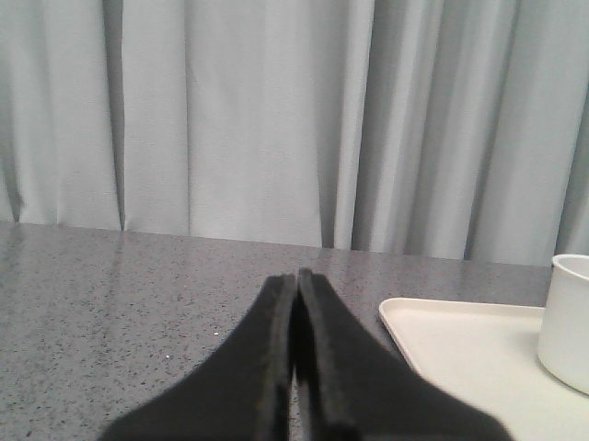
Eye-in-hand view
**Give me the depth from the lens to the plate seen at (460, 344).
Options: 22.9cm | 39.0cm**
39.0cm

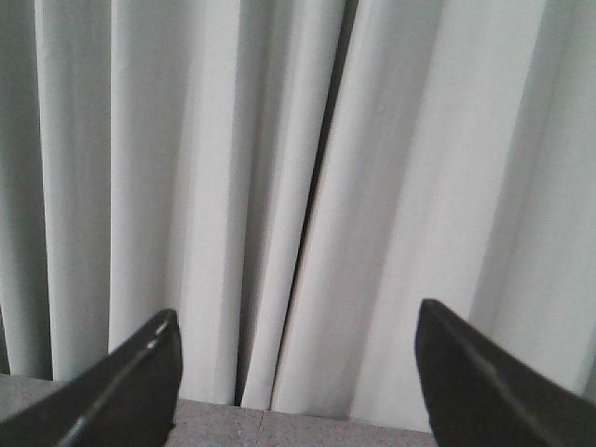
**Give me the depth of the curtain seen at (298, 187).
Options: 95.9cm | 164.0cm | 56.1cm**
56.1cm

